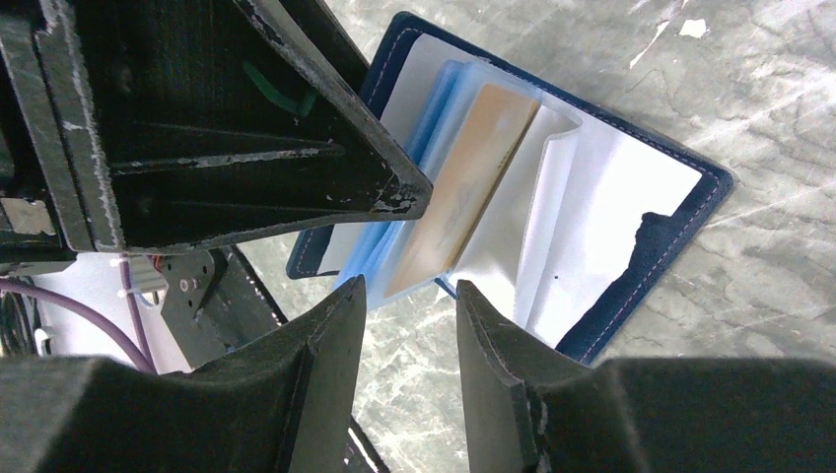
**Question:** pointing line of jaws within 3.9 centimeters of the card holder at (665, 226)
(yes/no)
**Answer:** No.

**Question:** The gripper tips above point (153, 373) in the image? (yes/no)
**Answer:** Yes.

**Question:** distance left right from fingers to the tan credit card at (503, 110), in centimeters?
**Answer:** 3.2 right

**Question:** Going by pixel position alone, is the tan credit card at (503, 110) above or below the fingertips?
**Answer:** Above.

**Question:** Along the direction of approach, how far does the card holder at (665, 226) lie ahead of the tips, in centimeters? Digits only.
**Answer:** 2.0

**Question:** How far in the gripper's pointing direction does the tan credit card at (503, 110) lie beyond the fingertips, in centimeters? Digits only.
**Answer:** 4.6

